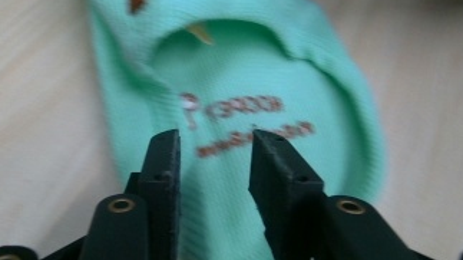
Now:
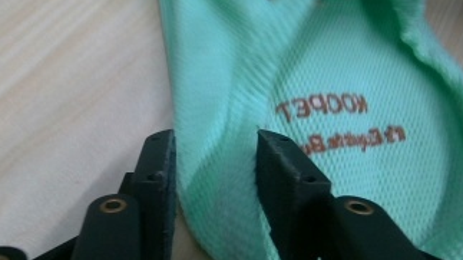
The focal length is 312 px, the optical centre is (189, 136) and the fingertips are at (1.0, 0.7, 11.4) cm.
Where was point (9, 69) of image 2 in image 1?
out of view
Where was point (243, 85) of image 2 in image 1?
[165, 93]
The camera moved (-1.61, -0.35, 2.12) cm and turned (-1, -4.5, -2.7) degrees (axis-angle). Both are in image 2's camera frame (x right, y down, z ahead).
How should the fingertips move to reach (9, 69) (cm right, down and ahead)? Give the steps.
In image 1: out of view, so can't triangulate
Depth ≈ 13.5 cm
Right of the camera = (x - centre x) · depth / focal length = (9 - 189) · 13.5 / 312 = -7.8 cm
Down from the camera = (y - centre y) · depth / focal length = (69 - 136) · 13.5 / 312 = -2.9 cm
From the fingertips = (right, down, depth) - fingertips = (-7.8, -2.9, 13.5) - (1.0, 0.7, 11.4) = (-8.8, -3.6, 2.1) cm
Between the fingers? no
